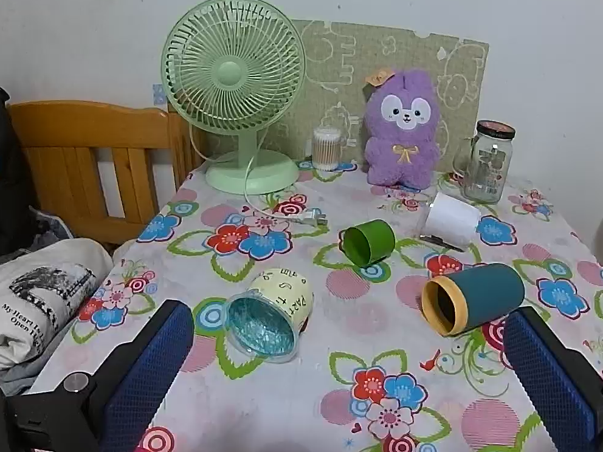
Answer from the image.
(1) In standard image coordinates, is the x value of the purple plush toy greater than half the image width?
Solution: yes
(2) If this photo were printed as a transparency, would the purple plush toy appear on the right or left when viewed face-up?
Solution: right
